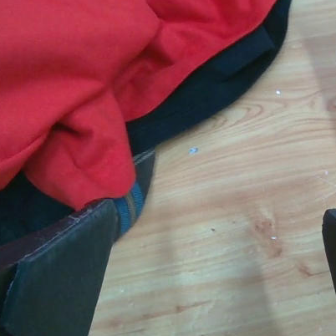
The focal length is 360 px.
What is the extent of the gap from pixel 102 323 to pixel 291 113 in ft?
0.625

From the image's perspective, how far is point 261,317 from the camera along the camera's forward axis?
194 mm

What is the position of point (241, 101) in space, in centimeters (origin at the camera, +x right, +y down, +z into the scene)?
(5.7, -5.2, 27.7)

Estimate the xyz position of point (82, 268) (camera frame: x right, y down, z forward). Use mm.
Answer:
(-27, 32, 120)

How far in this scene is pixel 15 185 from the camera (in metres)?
0.200

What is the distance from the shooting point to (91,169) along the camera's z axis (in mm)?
204

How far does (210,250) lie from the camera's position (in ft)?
0.723

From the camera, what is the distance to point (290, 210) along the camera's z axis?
0.223 metres

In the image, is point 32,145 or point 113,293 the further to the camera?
point 113,293

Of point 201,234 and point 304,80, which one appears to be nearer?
point 201,234

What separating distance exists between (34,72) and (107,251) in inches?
4.12

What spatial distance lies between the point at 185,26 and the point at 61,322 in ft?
0.807

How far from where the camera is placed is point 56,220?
204 mm

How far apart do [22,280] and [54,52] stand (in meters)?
0.146

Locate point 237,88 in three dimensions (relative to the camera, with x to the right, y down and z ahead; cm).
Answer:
(5.4, -6.1, 27.3)

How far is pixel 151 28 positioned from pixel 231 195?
0.442 feet

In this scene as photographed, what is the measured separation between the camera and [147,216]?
0.241 m

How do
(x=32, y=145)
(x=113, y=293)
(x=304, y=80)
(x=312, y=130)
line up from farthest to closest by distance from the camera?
(x=304, y=80), (x=312, y=130), (x=113, y=293), (x=32, y=145)

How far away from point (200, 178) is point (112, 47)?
101mm

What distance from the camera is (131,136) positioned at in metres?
0.257

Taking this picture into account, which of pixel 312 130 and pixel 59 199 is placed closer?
pixel 59 199

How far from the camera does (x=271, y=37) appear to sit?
0.277 metres

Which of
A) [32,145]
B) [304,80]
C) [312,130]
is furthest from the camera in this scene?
[304,80]
